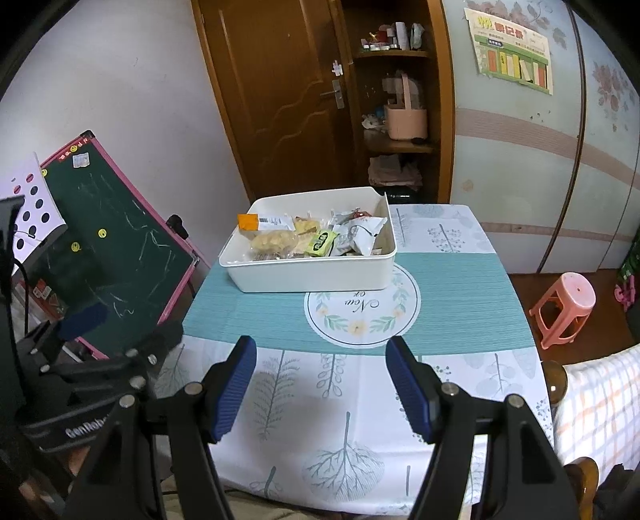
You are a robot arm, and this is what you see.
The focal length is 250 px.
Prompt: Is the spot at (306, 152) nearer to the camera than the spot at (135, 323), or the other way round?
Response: the spot at (135, 323)

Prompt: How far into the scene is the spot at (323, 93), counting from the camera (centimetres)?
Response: 119.1 centimeters

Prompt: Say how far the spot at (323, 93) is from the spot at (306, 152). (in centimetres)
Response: 43.1 centimeters

